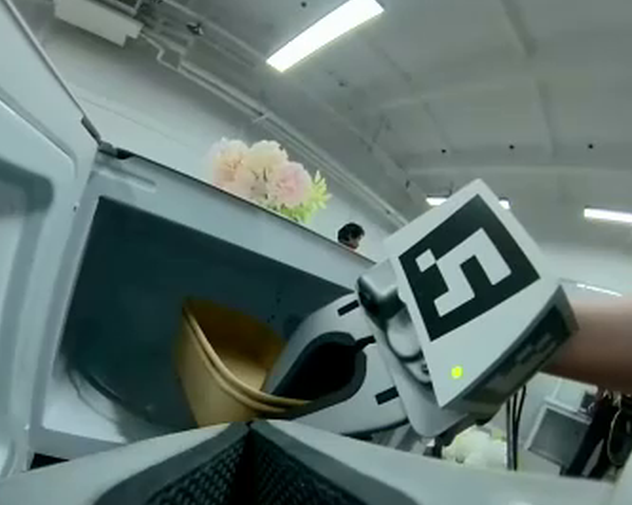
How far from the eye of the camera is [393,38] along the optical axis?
9.010 ft

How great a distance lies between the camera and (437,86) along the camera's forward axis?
318.0 centimetres

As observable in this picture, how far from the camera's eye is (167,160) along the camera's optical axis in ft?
9.626

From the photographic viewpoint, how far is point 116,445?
15.5cm

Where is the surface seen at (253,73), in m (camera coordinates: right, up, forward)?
(-0.658, 2.141, 3.088)

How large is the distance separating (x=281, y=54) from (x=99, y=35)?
2071 mm

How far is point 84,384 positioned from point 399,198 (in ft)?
16.629

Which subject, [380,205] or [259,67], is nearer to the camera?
[259,67]

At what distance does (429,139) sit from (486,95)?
1.164m

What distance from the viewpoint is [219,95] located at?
120.14 inches

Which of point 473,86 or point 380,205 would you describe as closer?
point 473,86

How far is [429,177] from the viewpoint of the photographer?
16.358ft

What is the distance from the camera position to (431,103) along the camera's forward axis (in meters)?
3.469

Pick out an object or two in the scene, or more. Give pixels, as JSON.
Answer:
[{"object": "container", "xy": [215, 359]}]

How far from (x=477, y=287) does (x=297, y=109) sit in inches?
152.06

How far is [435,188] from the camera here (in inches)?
204.79

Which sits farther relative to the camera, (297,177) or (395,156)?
(395,156)

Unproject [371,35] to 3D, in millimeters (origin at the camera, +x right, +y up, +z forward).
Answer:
(669, 2321, 2774)
